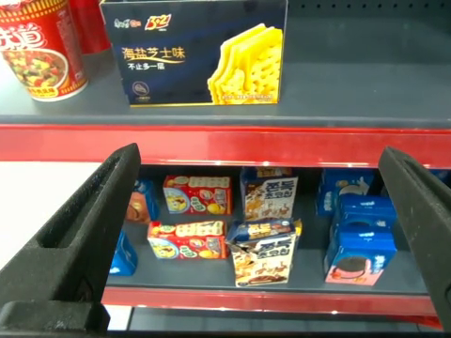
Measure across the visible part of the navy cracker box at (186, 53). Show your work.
True span ≈ 15.7 cm
Edge pixels: (114, 53), (282, 53)
Span in pixels = 282 − 114 = 168 px
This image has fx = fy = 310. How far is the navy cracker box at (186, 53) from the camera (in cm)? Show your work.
Depth = focal length × true span / span in pixels = 310 × 15.7 / 168 = 29.0 cm
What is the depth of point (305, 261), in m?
0.637
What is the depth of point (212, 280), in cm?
61.0
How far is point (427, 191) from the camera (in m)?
0.099
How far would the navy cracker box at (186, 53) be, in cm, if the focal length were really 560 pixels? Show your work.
Depth = focal length × true span / span in pixels = 560 × 15.7 / 168 = 52.3 cm
